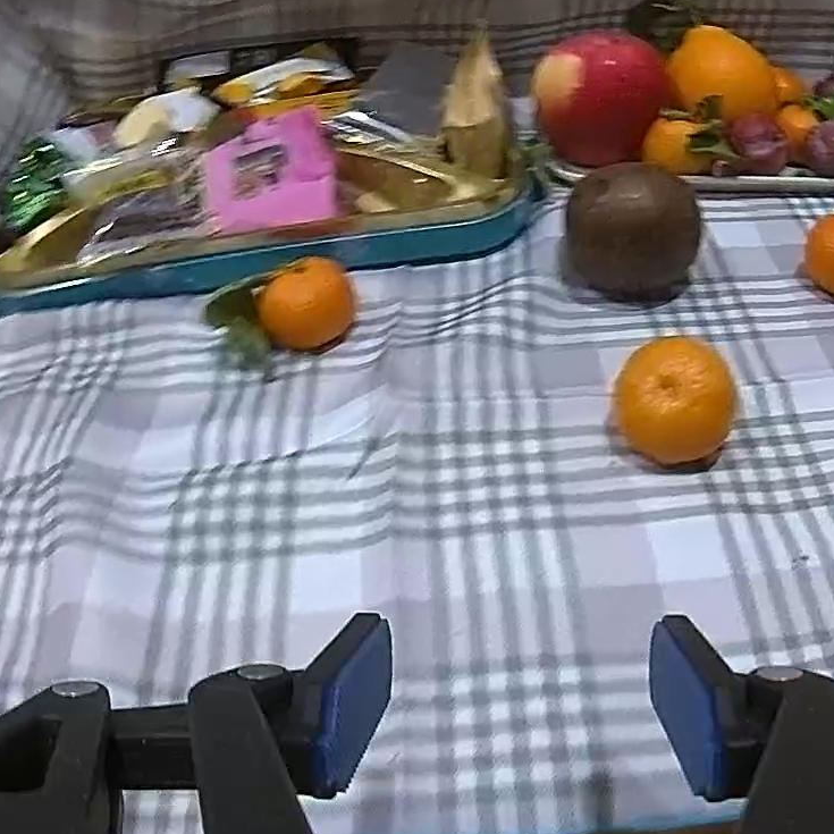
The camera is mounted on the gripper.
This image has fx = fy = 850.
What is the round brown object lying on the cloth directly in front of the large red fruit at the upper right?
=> It appears to be a round, dark brown fruit with a smooth surface.
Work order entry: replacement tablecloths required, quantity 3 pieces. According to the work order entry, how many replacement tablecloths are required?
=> 3 pieces
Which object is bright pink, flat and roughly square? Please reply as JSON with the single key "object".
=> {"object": "pink packet"}
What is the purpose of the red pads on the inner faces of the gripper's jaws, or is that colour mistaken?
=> The pads are blue, not red.
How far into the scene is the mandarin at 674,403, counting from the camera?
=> 29.4 centimetres
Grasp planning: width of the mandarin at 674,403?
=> 4.6 centimetres
